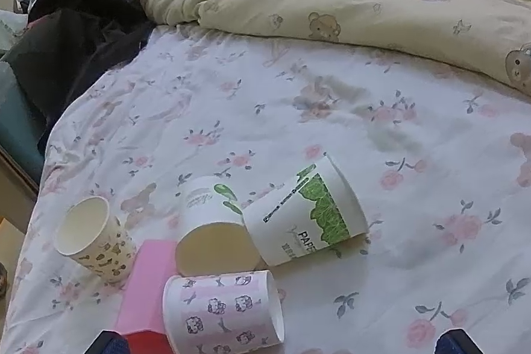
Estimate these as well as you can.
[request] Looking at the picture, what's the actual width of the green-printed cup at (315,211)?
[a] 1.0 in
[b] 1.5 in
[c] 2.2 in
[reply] [c] 2.2 in
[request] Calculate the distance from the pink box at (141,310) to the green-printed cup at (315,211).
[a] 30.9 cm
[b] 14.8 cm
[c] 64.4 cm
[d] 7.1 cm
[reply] [b] 14.8 cm
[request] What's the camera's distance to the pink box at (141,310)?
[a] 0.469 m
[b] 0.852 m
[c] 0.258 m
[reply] [c] 0.258 m
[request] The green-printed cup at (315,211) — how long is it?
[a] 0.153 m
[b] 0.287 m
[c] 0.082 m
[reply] [c] 0.082 m
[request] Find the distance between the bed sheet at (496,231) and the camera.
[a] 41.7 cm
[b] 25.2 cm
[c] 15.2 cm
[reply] [b] 25.2 cm
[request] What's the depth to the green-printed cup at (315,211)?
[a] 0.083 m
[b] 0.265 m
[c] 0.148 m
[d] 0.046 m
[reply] [b] 0.265 m
